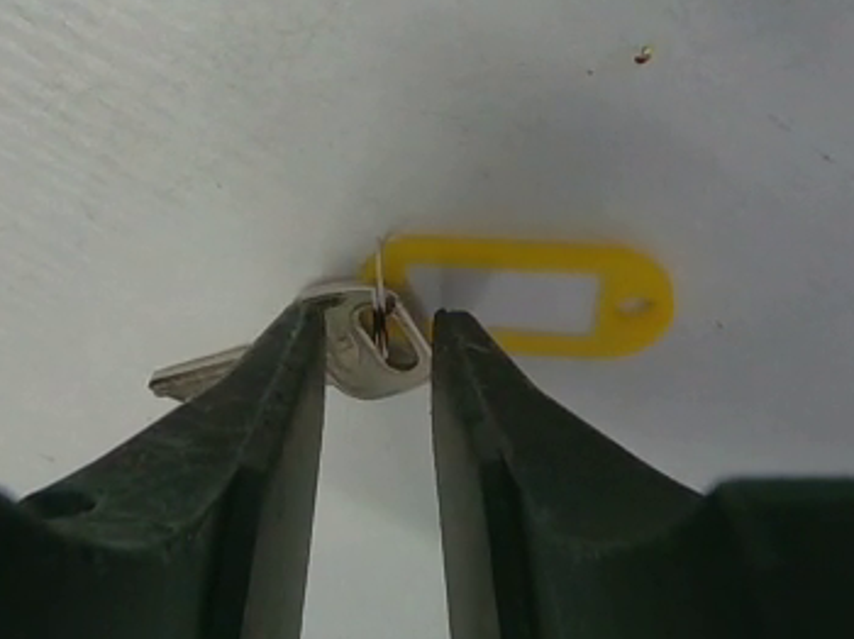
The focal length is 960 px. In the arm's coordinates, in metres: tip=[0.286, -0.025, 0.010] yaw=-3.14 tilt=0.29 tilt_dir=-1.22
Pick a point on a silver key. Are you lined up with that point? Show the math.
Silver key: at (369, 374)
Spot straight below the gripper: (379, 308)
Gap right in the picture ≈ -0.001 m
Gap up in the picture ≈ -0.015 m
Picture right, in the arm's axes = (cos(yaw), sin(yaw)) = (cos(-3.14), sin(-3.14)) = (-1.000, -0.002)
Picture up, in the arm's axes = (-sin(yaw), cos(yaw)) = (0.002, -1.000)
Move = gap right × picture right + gap up × picture up = -0.001 × (-1.000, -0.002) + (-0.015) × (0.002, -1.000) = (0.001, 0.015) m
Goal = tip + move = (0.286, -0.025) + (0.001, 0.015) = (0.287, -0.010) m
Distance to move = √(0.001² + 0.015²) = 0.015 m
Lined up (within 0.02 m)? 0.015 < 0.02, so yes
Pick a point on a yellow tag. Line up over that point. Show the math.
Yellow tag: at (635, 306)
Spot straight below the gripper: (379, 308)
Gap right in the picture ≈ 0.040 m
Gap up in the picture ≈ 0.002 m
Picture right, in the arm's axes = (cos(yaw), sin(yaw)) = (cos(-3.14), sin(-3.14)) = (-1.000, -0.002)
Picture up, in the arm's axes = (-sin(yaw), cos(yaw)) = (0.002, -1.000)
Move = gap right × picture right + gap up × picture up = 0.040 × (-1.000, -0.002) + 0.002 × (0.002, -1.000) = (-0.040, -0.002) m
Goal = tip + move = (0.286, -0.025) + (-0.040, -0.002) = (0.246, -0.027) m
Distance to move = √((-0.040)² + (-0.002)²) = 0.040 m
Lined up to begin with (within 0.02 m)? 0.040 ≥ 0.02, so no
